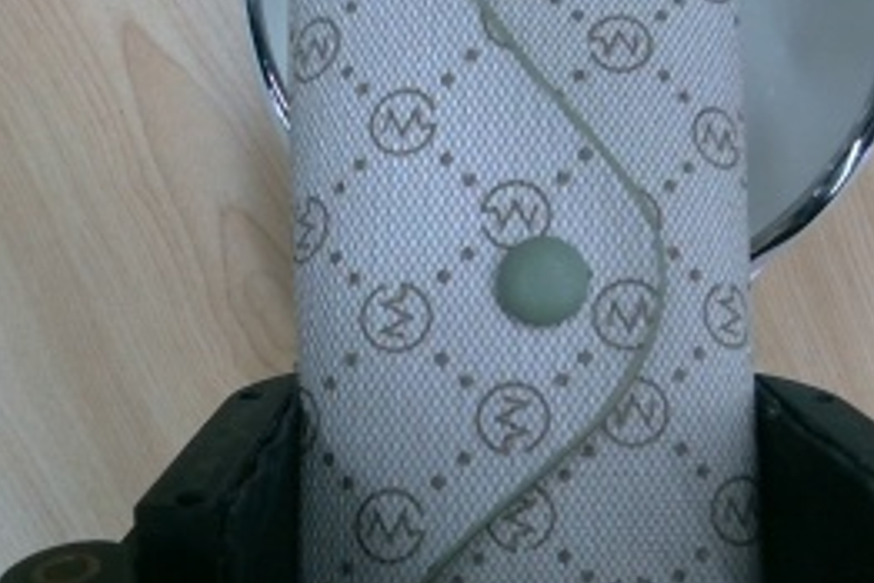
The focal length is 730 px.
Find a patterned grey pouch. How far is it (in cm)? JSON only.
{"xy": [518, 311], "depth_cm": 8.4}
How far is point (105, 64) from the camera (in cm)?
19.8
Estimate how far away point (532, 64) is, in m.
0.086
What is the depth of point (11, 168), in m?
0.193
